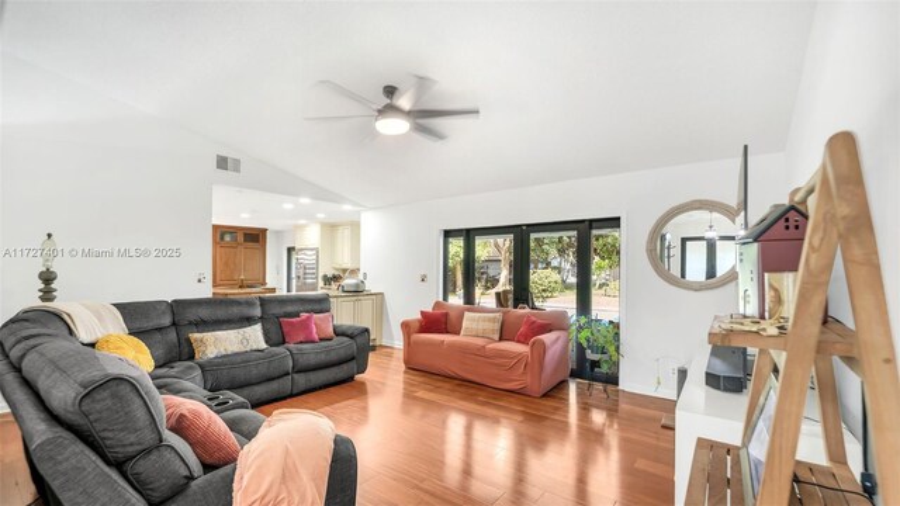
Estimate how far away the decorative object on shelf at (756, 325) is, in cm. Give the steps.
Opposite edges: (717, 325), (787, 328)
Actual span ≈ 18.7 cm
Span in pixels = sqrt((787 - 717)^2 + (328 - 325)^2) = 70 px
Focal length ≈ 400 px
Depth = focal length * actual span / span in pixels = 400 * 18.7 / 70 = 106.9 cm
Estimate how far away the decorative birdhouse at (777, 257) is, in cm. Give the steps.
Opposite edges: (779, 203), (755, 317)
Actual span ≈ 35.9 cm
Span in pixels = sqrt((779 - 755)^2 + (317 - 203)^2) = 116 px
Depth = focal length * actual span / span in pixels = 400 * 35.9 / 116 = 123.8 cm
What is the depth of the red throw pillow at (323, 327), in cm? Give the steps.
Opposite edges: (323, 312), (323, 340)
Actual span ≈ 31.1 cm
Span in pixels = 340 - 312 = 28 px
Depth = focal length * actual span / span in pixels = 400 * 31.1 / 28 = 444.3 cm
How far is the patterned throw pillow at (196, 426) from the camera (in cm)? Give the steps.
Opposite edges: (166, 394), (232, 463)
Actual span ≈ 38.3 cm
Span in pixels = sqrt((232 - 166)^2 + (463 - 394)^2) = 95 px
Depth = focal length * actual span / span in pixels = 400 * 38.3 / 95 = 161.3 cm
